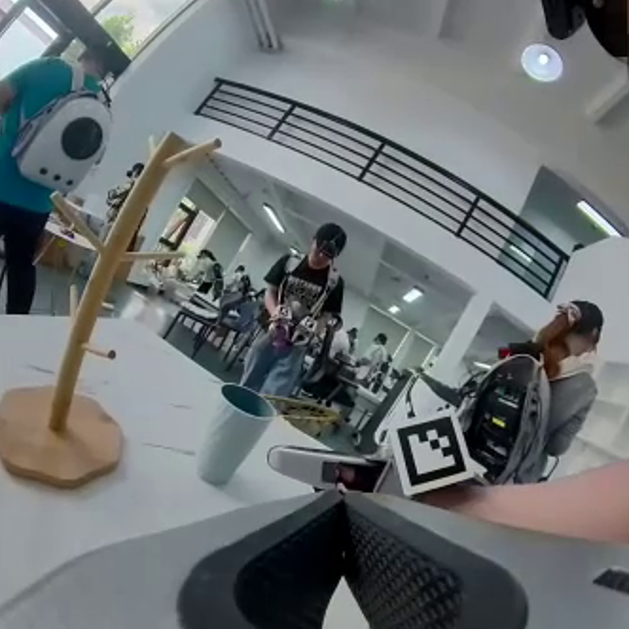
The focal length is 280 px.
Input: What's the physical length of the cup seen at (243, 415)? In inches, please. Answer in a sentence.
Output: The span of the cup seen at (243, 415) along its longest direction is 5.2 inches.
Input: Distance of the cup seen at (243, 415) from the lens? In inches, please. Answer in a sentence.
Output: In this image, the depth of the cup seen at (243, 415) is roughly 13.0 inches.
